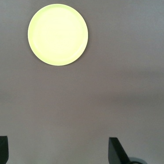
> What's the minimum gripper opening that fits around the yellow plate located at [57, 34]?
0.188 meters.
